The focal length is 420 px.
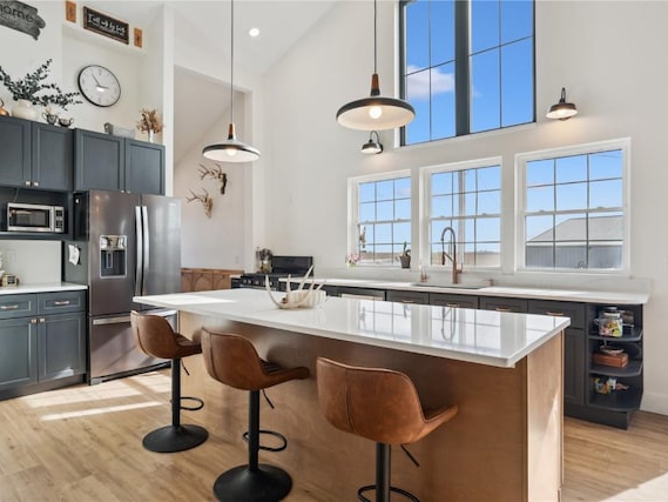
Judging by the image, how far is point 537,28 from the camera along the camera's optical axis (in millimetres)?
4002

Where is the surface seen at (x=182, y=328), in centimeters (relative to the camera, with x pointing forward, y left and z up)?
(326, 118, -60)

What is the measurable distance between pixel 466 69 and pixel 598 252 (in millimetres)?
2258

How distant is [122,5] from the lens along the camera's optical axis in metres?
4.69

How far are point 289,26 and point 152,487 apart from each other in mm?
5475

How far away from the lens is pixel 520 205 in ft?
13.7

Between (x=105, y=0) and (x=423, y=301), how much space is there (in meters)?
4.69

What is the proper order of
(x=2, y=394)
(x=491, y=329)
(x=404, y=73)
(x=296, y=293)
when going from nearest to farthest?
1. (x=491, y=329)
2. (x=296, y=293)
3. (x=2, y=394)
4. (x=404, y=73)

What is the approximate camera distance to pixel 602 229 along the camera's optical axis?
12.4 ft

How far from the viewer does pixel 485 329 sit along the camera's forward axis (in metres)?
1.88

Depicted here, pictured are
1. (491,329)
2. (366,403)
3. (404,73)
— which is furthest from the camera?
(404,73)

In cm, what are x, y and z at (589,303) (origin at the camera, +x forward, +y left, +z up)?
(323, -190, -39)

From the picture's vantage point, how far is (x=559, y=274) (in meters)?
3.89

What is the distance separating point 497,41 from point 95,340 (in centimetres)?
494

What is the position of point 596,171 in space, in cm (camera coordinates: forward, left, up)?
(380, -229, 70)

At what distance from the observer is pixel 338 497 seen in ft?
7.16

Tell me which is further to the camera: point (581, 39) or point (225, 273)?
point (225, 273)

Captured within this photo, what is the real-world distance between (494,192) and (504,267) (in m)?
0.77

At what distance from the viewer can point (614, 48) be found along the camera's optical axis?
3594mm

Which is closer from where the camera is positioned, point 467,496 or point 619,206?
point 467,496

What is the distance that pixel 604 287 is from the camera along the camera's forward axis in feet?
12.0

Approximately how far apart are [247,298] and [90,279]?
1.92 m

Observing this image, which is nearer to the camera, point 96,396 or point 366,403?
point 366,403
